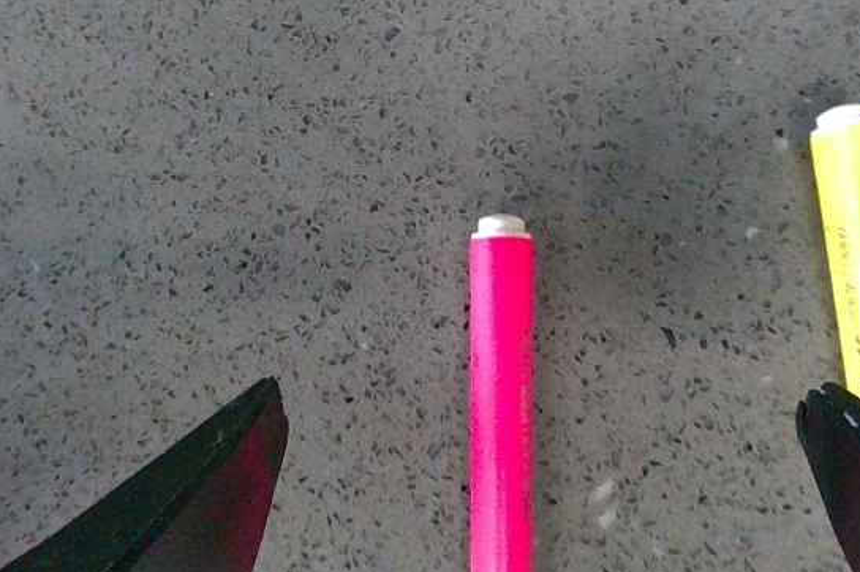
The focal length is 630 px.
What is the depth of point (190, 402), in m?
0.169
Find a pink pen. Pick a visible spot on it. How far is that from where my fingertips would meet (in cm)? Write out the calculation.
Where the fingertips would meet: at (529, 400), depth ≈ 10.0 cm
Pink pen: at (501, 250), depth ≈ 14.8 cm
Forward = object depth - fingertip depth = 14.8 - 10.0 = 4.8 cm
Right of the fingertips ≈ -0.3 cm
Down from the fingertips ≈ -2.5 cm
Total distance = √(forward² + right² + down²) = √(4.8² + (-0.3)² + (-2.5)²) = 5.4 cm
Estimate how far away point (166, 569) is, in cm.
7.0
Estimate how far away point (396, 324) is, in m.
0.163
